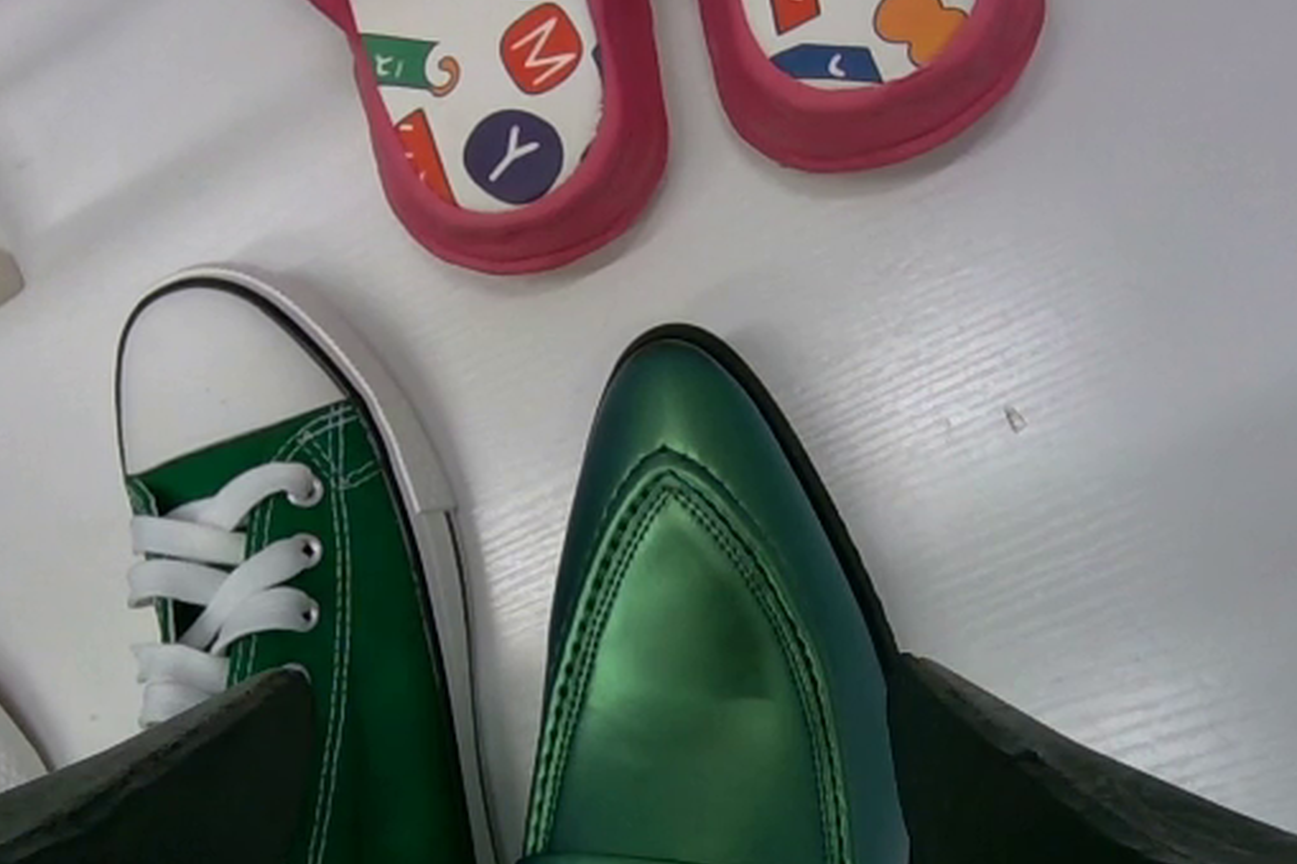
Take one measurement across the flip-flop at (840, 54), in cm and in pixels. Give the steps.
Real size ≈ 8.0 cm
Edges: (712, 54), (1030, 54)
Size in pixels = 1030 - 712 = 318 px
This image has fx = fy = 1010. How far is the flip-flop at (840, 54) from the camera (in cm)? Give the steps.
Distance from the camera = focal length · real size / size in pixels = 1010 · 8.0 / 318 = 25.4 cm
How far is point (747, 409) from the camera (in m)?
0.25
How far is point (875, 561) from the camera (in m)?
0.28
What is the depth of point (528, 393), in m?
0.30
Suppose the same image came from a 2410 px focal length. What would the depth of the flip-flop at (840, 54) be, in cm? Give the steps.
Distance from the camera = focal length · real size / size in pixels = 2410 · 8.0 / 318 = 60.6 cm
